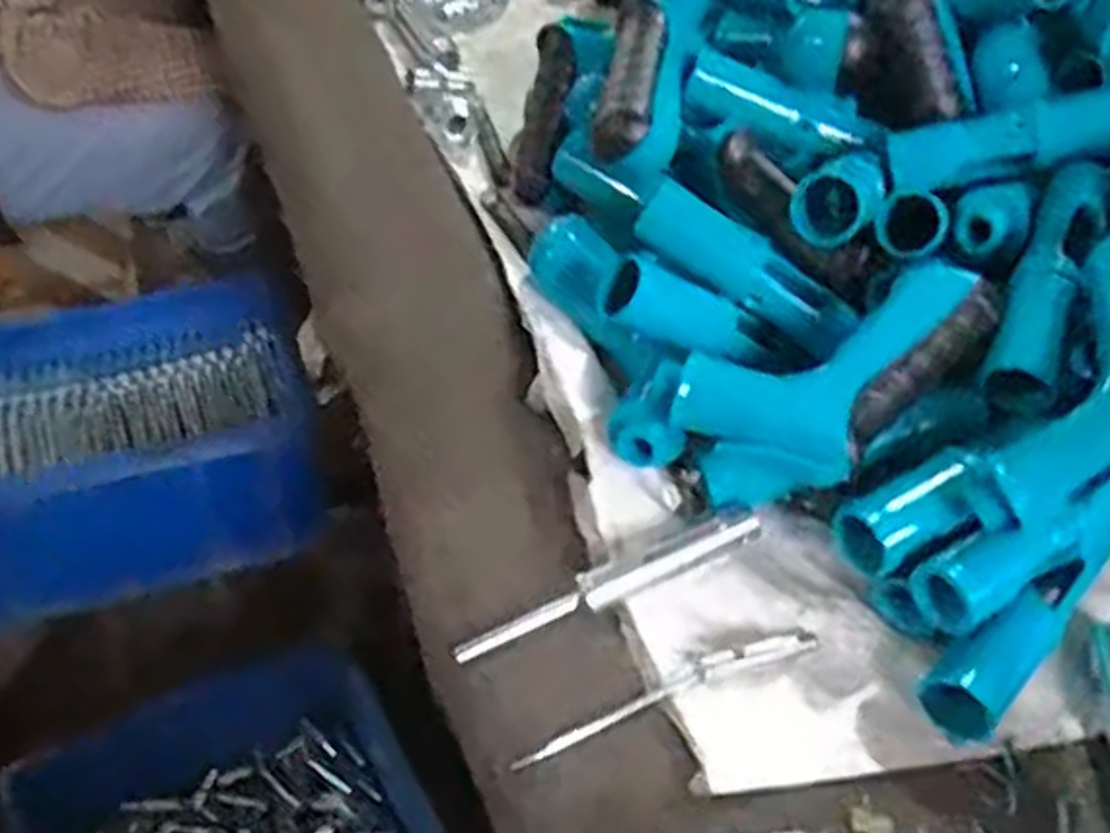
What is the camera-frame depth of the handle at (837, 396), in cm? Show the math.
Edge pixels: (671, 423), (998, 291)
Actual size parallel to the image plane ~ 14.6 cm
Apparent size = sqrt((998 - 671)**2 + (423 - 291)**2) = 353 px
Focal length ~ 1080 px
Distance = focal length * actual size / apparent size = 1080 * 14.6 / 353 = 44.7 cm
